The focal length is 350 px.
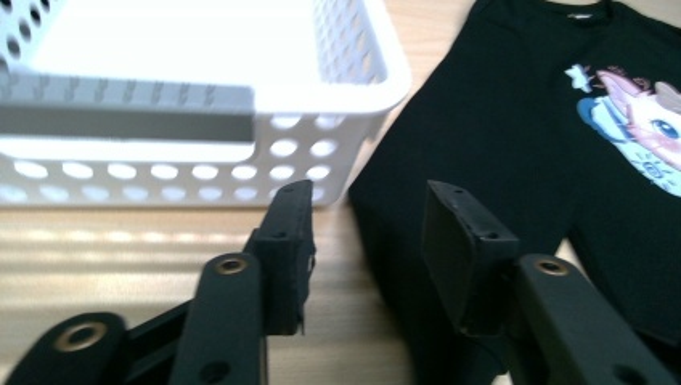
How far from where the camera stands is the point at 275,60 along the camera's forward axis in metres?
0.235

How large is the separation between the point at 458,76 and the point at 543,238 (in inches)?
5.26

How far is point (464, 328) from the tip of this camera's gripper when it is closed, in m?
0.045

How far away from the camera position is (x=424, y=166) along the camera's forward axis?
0.693 feet

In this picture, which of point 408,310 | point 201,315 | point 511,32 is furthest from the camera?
point 511,32

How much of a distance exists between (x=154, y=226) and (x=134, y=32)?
139 millimetres

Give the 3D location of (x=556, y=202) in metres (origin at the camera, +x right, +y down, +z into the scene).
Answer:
(0.134, 0.006, 0.215)

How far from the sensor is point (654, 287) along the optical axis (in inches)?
7.70

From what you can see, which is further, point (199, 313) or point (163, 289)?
point (163, 289)

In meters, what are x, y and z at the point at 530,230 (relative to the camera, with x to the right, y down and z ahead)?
(0.111, 0.022, 0.202)

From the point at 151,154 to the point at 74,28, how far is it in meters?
0.150

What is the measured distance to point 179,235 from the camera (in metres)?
0.164

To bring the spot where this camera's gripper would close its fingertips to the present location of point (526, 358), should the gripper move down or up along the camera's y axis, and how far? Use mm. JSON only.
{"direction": "down", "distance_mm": 25}

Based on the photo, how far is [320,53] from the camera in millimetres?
239

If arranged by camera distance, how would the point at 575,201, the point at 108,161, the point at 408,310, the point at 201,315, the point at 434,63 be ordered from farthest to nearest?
1. the point at 434,63
2. the point at 575,201
3. the point at 408,310
4. the point at 108,161
5. the point at 201,315

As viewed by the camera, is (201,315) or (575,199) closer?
(201,315)

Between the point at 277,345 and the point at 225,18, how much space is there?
221 mm

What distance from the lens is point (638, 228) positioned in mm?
212

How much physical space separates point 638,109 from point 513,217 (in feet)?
0.657

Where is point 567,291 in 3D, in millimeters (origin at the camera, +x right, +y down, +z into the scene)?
(41, 18, 63)

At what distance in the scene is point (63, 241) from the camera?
15.1 centimetres

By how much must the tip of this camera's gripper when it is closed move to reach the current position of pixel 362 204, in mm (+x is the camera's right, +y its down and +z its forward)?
(2, -1, 73)

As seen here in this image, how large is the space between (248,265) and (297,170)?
8.6 cm

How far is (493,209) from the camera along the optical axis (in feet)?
0.673

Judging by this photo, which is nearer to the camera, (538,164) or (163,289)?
(163,289)

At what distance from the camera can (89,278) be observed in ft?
0.479

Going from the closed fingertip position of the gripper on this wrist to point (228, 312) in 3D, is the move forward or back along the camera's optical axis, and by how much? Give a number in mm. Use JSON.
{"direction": "back", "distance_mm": 55}
